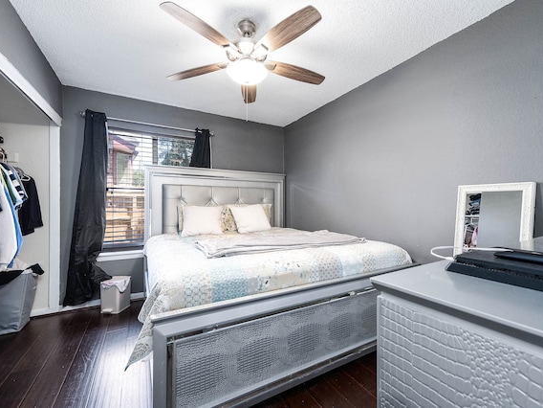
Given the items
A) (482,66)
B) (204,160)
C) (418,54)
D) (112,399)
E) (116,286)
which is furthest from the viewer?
(204,160)

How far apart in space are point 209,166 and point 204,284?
236 centimetres

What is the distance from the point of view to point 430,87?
202cm

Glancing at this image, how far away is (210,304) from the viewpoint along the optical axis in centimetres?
125

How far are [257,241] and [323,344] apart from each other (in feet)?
2.60

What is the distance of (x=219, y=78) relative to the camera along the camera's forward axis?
97.7 inches

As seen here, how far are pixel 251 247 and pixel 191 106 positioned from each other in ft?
7.83

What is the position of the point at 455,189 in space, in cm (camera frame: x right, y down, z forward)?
(140, -11, 186)

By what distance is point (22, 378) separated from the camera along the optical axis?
5.12 feet

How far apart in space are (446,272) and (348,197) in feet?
7.01

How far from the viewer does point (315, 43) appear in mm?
1946

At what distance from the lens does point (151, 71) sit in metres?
2.36

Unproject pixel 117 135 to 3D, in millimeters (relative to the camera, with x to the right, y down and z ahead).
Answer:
(-1888, -835, 2976)

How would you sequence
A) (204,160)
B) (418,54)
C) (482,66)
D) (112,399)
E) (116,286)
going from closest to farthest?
(112,399) < (482,66) < (418,54) < (116,286) < (204,160)

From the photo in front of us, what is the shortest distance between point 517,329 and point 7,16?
8.76 feet

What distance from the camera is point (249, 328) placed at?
130cm

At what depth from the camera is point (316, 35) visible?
1.86 m

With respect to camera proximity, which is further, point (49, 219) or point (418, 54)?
point (49, 219)

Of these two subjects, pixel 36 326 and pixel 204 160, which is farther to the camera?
pixel 204 160

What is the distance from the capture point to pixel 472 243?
1689 mm

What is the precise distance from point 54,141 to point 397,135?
3.45 m

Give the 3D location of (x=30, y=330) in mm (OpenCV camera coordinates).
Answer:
(-2134, 1120, 2152)
